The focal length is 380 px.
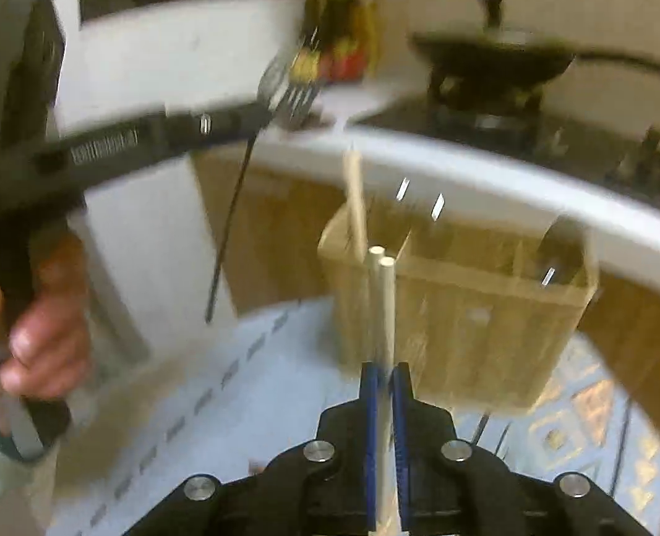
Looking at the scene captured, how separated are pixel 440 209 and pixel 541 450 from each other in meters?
0.213

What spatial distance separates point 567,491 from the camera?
0.184 ft

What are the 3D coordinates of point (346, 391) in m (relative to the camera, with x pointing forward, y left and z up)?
(0.329, -0.013, -0.110)

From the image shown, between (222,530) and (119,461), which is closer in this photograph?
(222,530)

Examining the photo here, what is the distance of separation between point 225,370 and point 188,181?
0.529 metres

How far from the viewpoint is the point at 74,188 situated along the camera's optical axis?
114 mm

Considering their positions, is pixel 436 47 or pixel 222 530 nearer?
pixel 222 530

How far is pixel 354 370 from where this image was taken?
332 millimetres

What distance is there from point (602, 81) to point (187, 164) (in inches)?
37.20

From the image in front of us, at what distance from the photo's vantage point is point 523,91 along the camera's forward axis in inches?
22.42

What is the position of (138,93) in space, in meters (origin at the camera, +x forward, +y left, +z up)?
(0.591, 0.366, 0.323)

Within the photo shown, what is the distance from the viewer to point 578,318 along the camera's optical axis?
0.198 m

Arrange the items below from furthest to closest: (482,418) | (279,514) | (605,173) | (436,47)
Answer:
(436,47), (605,173), (482,418), (279,514)

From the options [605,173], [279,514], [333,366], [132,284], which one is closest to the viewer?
[279,514]

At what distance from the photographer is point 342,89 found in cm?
83.1

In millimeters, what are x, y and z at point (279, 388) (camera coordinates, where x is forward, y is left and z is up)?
(340, 49, -111)

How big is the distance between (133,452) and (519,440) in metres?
0.344

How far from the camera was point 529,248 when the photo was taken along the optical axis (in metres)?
0.250

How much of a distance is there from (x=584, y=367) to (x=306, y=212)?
46.1cm

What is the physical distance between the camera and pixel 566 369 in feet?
0.994

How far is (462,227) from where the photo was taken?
27.4cm

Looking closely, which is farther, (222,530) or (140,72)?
(140,72)

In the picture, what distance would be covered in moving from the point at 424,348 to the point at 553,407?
14.0cm
